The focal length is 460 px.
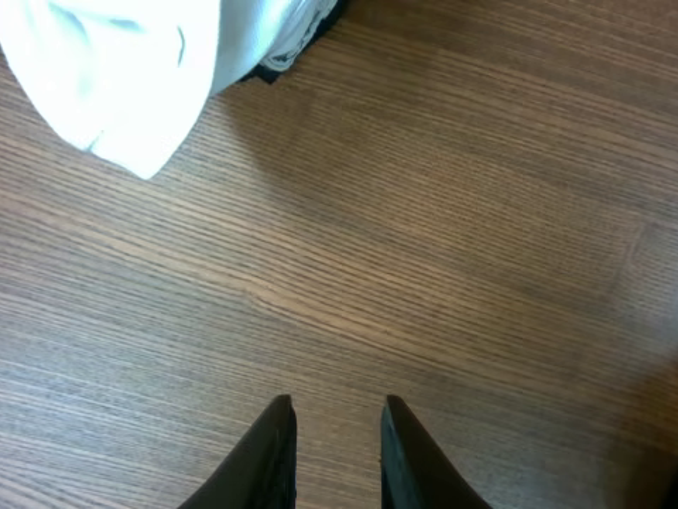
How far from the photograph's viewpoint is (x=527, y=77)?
0.20 m

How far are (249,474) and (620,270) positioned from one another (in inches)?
8.29

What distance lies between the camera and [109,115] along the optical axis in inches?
3.87

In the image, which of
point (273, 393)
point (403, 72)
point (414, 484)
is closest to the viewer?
point (414, 484)

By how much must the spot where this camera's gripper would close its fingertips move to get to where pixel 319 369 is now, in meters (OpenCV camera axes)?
(-0.009, 0.021, 0.124)

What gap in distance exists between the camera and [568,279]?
21.4 cm

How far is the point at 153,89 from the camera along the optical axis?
0.10 meters

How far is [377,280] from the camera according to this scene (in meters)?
0.21

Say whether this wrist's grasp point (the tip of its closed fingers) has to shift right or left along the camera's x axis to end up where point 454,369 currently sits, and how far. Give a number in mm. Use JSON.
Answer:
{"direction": "right", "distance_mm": 56}

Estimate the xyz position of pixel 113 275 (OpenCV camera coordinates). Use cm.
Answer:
(-10.4, 0.9, 21.1)

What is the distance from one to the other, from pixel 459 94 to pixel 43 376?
23.4 cm

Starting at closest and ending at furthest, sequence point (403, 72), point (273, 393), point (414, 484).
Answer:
point (414, 484), point (403, 72), point (273, 393)

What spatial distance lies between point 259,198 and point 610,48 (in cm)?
16.8

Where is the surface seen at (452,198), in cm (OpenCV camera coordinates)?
(5.1, -2.5, 20.7)

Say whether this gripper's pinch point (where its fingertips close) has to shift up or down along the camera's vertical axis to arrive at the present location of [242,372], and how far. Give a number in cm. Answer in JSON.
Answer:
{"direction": "down", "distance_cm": 2.2}

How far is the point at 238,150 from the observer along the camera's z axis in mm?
203

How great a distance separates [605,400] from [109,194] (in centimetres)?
25.5

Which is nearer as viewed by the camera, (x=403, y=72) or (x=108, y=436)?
(x=403, y=72)

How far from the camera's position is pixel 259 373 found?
219 mm

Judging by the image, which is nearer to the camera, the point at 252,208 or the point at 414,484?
the point at 414,484

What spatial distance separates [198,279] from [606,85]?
203 mm

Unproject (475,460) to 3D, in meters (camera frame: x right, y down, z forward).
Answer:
(0.068, 0.103, 0.228)

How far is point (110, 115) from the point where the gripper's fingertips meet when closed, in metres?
0.08

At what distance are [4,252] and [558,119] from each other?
257mm

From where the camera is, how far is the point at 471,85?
7.86 inches

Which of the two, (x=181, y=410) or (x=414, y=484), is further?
(x=181, y=410)

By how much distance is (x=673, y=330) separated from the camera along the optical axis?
21.9 centimetres
